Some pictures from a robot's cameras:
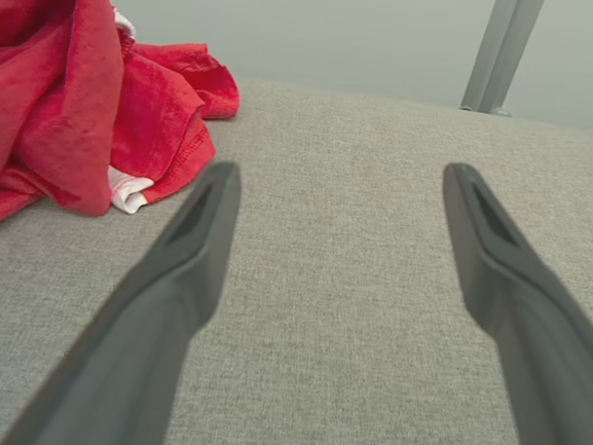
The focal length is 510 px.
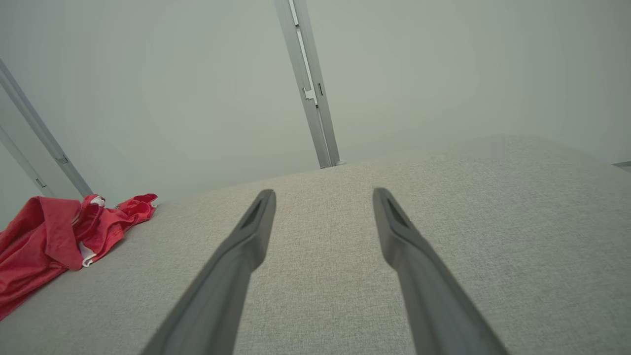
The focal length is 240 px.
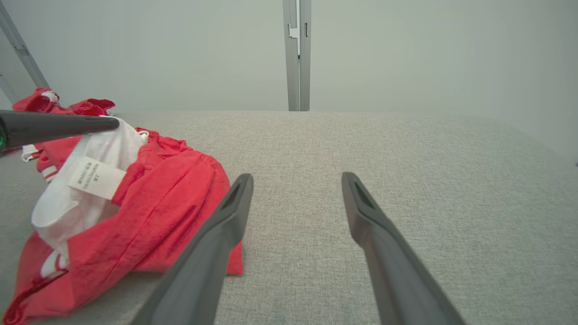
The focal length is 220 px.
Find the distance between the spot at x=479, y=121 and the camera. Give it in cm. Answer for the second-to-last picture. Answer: 67.1
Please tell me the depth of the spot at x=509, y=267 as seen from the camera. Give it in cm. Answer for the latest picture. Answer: 17.7
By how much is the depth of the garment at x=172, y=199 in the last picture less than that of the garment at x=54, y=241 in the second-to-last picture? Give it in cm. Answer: 21.6
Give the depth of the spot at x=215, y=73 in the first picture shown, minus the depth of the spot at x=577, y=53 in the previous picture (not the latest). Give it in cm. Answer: -18.9
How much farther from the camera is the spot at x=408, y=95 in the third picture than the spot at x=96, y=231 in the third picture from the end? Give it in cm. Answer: 38.1
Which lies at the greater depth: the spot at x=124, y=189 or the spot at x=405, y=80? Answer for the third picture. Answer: spot at x=405, y=80
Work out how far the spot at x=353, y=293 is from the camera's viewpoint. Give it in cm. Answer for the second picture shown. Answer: 23.9
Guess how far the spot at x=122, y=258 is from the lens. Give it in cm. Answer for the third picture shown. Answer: 14.1
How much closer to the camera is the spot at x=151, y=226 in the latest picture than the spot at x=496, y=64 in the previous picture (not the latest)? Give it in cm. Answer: 44.8
